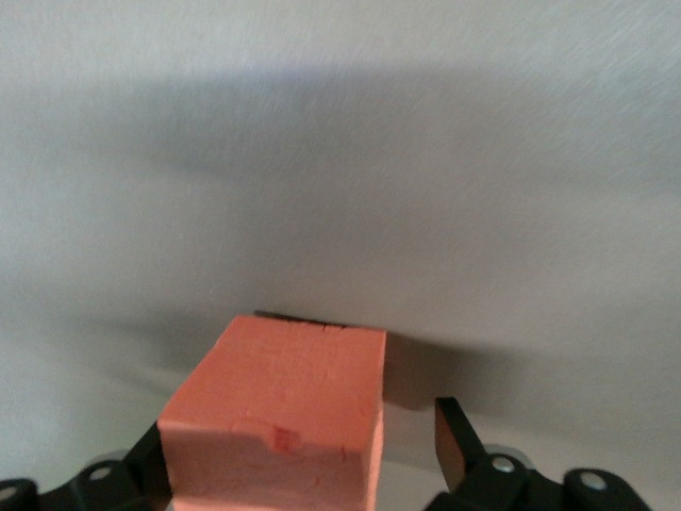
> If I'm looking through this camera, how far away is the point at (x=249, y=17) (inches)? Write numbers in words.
Five inches
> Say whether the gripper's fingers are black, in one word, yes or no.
Yes
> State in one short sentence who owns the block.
I can't tell from the photo who owns the block.
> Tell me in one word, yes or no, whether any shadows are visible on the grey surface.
Yes
